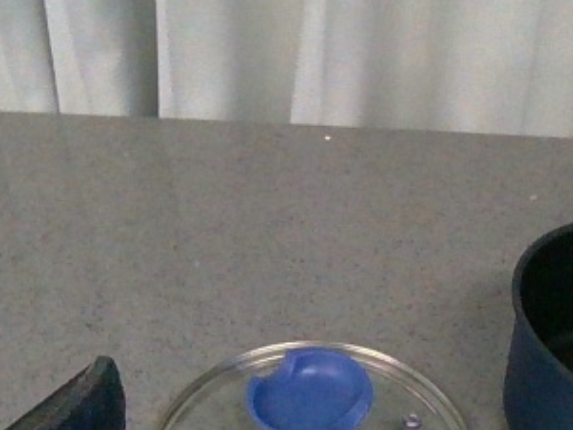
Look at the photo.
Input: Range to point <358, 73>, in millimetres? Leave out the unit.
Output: 703
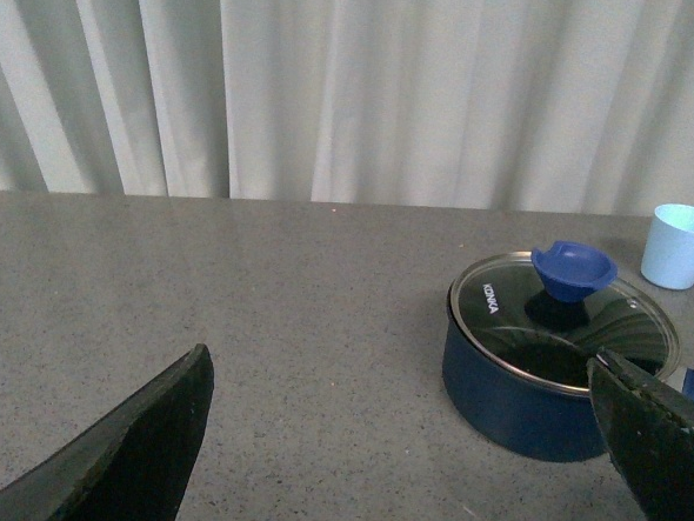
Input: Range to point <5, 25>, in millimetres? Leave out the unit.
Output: 616
